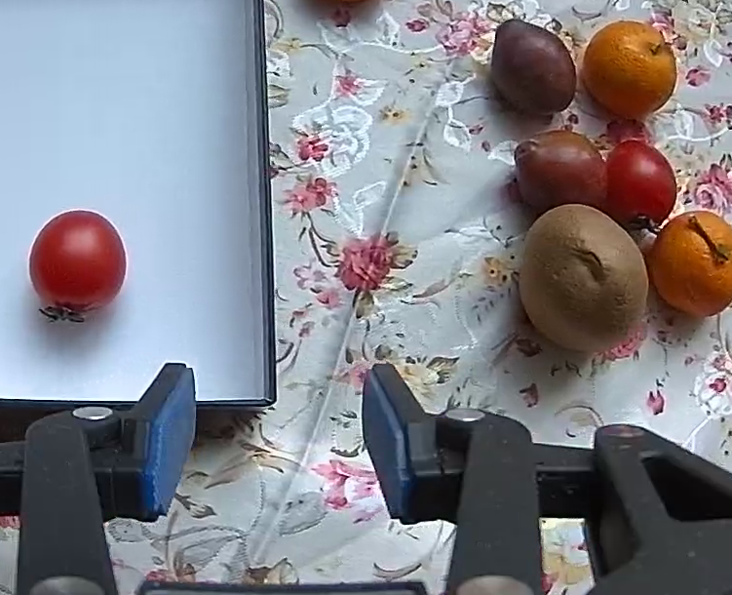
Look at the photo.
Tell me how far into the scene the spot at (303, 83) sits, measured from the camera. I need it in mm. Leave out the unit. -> 287
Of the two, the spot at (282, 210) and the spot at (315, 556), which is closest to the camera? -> spot at (315, 556)
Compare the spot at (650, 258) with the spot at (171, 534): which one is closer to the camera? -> spot at (171, 534)
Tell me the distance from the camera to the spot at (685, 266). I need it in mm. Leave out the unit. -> 271
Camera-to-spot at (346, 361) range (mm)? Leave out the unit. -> 265
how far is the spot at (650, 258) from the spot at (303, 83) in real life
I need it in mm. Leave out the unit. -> 161
